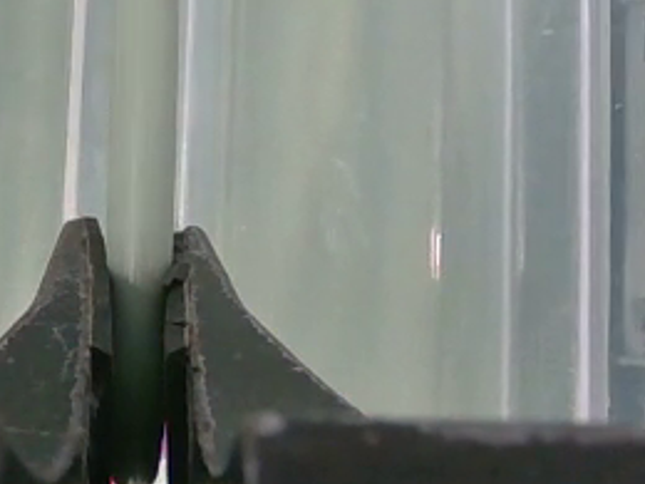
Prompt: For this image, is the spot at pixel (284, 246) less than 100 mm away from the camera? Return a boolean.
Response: False

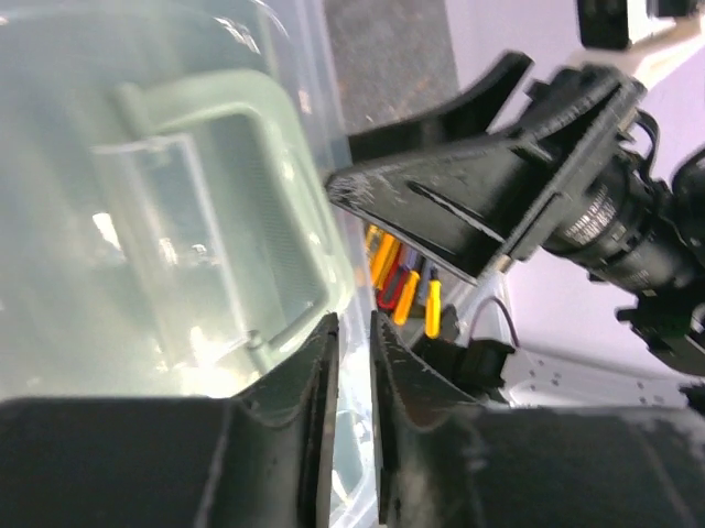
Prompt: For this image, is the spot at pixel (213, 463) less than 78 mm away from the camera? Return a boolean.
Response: True

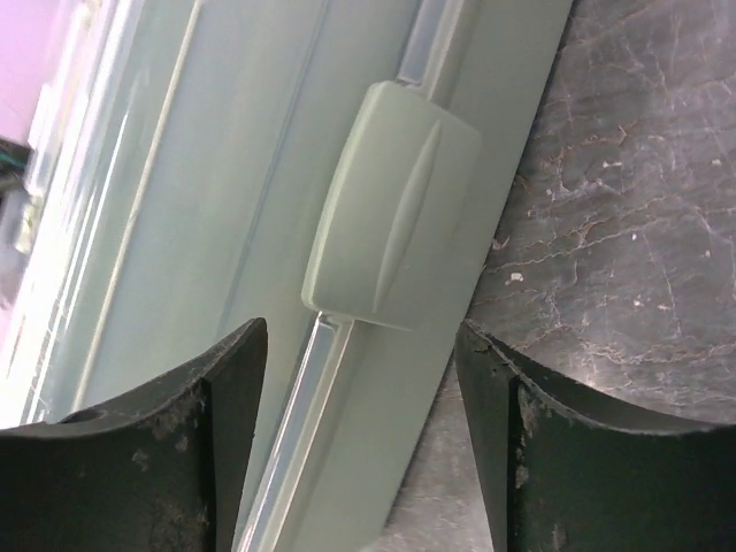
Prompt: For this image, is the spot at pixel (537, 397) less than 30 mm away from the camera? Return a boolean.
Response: False

